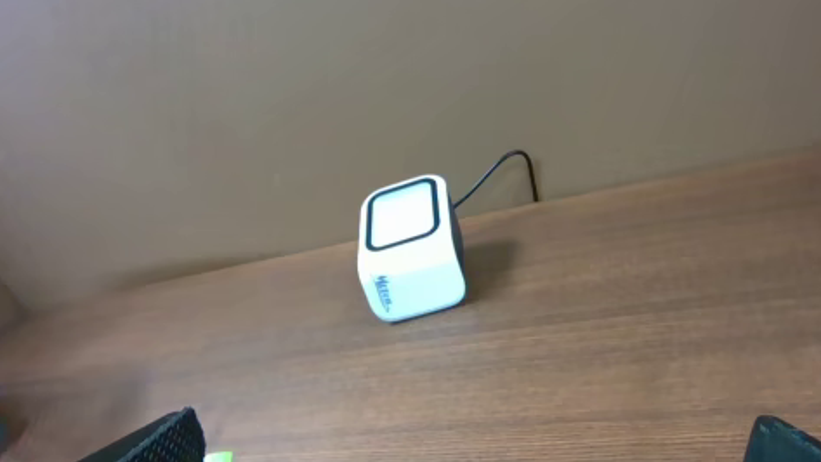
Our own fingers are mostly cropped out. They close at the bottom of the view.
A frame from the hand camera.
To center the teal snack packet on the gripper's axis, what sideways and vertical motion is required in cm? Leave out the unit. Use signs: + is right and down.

(-17.4, +22.6)

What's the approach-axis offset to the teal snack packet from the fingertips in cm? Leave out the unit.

20.9

